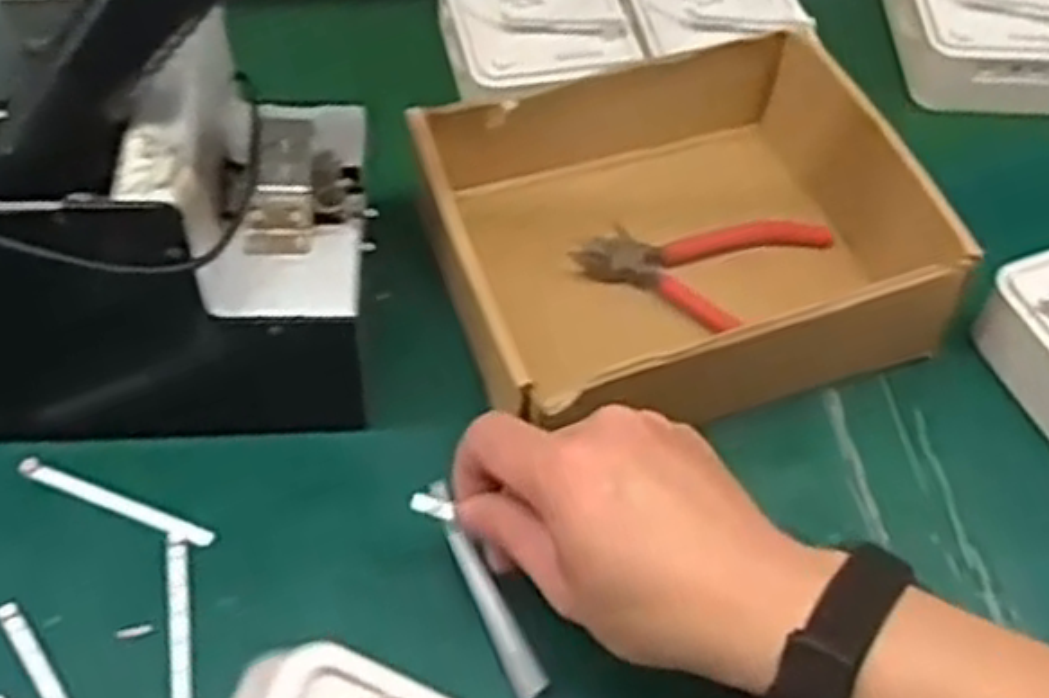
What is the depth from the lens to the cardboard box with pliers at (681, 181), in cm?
57.1
